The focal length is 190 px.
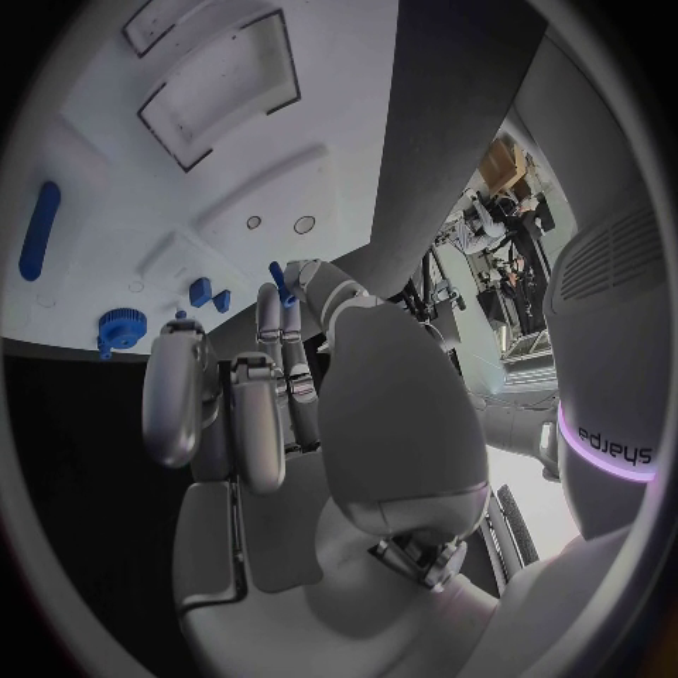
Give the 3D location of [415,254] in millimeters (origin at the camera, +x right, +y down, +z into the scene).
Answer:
(193, -159, 410)

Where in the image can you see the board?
(170, 185)

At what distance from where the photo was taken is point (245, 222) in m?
0.13

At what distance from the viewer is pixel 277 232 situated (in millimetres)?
163

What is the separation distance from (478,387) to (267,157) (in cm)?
346.1

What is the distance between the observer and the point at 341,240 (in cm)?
23.4

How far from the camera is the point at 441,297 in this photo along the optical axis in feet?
4.84

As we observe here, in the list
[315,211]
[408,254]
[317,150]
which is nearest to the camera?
[317,150]

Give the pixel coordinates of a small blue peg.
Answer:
(281, 283)

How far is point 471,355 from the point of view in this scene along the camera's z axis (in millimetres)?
2509

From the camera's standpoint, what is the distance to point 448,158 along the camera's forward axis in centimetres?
16.0

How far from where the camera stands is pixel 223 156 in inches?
3.34

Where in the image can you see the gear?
(120,329)

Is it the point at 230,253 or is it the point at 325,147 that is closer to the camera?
the point at 325,147

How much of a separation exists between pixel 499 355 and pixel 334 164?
3.57 meters

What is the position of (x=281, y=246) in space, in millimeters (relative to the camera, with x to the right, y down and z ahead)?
(-55, -78, 186)

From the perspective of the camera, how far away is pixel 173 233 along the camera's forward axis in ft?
0.35

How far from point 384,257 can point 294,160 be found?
0.28 metres

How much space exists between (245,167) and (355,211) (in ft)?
0.41

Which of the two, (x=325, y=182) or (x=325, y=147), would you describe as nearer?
(x=325, y=147)
